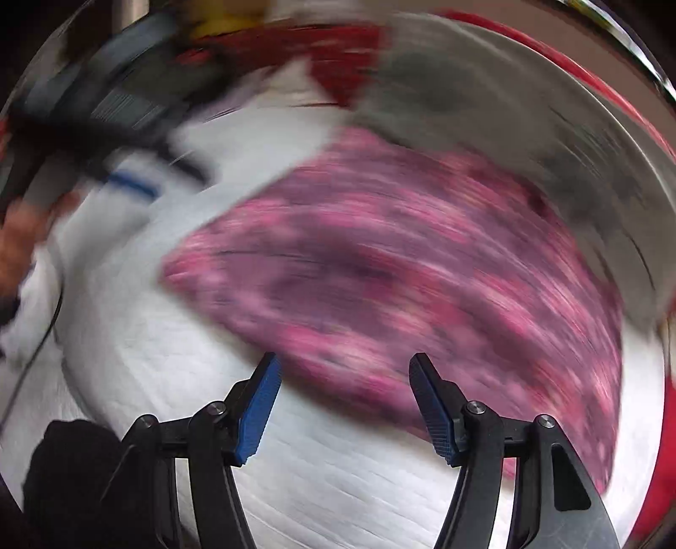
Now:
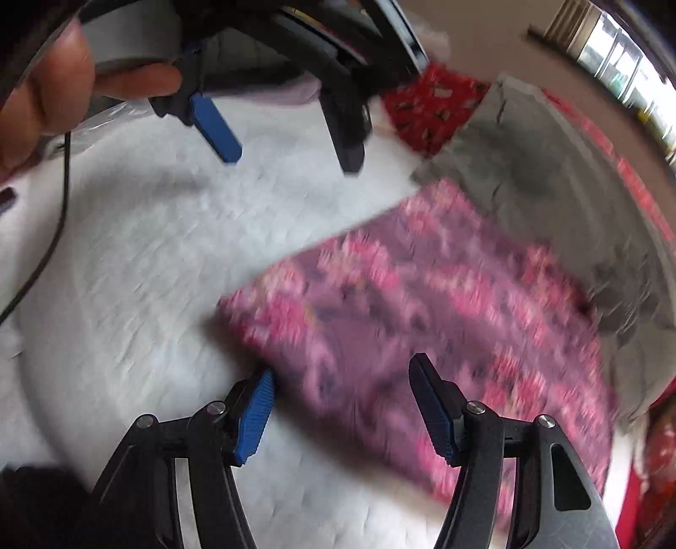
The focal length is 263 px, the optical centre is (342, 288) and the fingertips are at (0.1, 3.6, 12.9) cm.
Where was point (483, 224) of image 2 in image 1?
[397, 151]
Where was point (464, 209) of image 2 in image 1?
[374, 144]
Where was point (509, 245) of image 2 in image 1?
[431, 163]
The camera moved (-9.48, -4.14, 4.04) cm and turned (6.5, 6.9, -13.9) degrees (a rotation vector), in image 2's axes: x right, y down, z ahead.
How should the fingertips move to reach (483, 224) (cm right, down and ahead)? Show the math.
Same point in image 1: (397, 151)
Lens distortion: too large to triangulate
Depth ≈ 27.0 cm
Right of the camera ≈ 16.5 cm
Down from the camera ≈ -7.6 cm
From the fingertips = (right, down, depth) - fingertips = (16.5, -7.6, 27.0) - (0.1, 3.6, 12.9) = (16.4, -11.2, 14.1) cm
Would the fingertips close on that exact spot? no
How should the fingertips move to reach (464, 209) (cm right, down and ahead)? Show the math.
Same point in image 1: (374, 144)
Lens distortion: large, but it mostly cancels out here
Without the rotation = (374, 144) rotated by (-6.5, -6.9, 13.9) degrees = (370, 189)
Disparity in x = 370 - 464 = -94 px
Pixels from centre = 370 - 342 = 28 px
Depth = (focal length · move right - pixels from centre · move ahead) / disparity = (263 · (-9.48) - 28 · 4.04) / (-94) = (-2493.24 - 113.12) / (-94) = -2606.36 / (-94) = 27.7 cm
Right of the camera ≈ 14.4 cm
Down from the camera ≈ -9.4 cm
From the fingertips = (right, down, depth) - fingertips = (14.4, -9.4, 27.7) - (0.1, 3.6, 12.9) = (14.3, -13.0, 14.8) cm
Would the fingertips close on that exact spot? no
